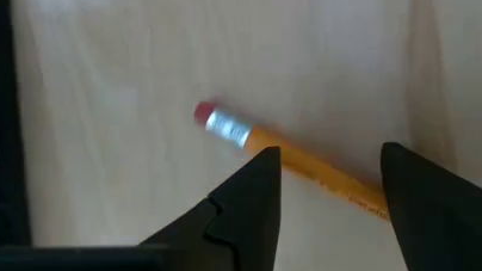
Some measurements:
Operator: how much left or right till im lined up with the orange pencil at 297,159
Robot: 0.9 cm to the left
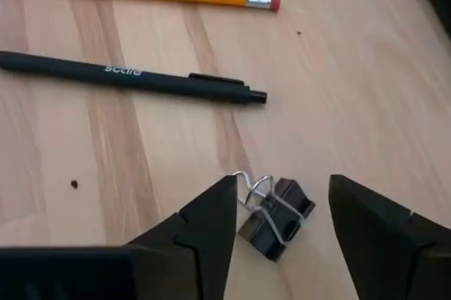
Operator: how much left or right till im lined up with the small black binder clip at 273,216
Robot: 0.2 cm to the left
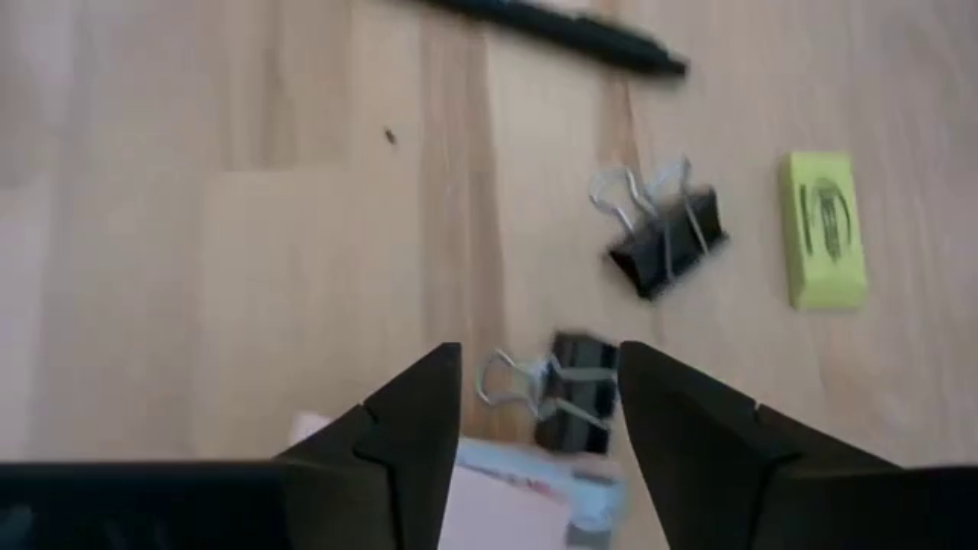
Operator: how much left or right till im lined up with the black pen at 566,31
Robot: 1.4 cm to the right
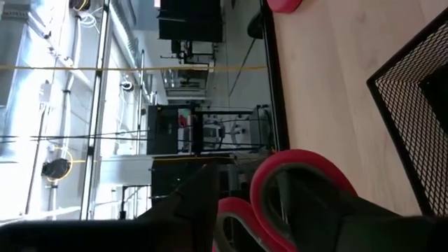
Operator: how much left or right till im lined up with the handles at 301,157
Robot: 1.8 cm to the right
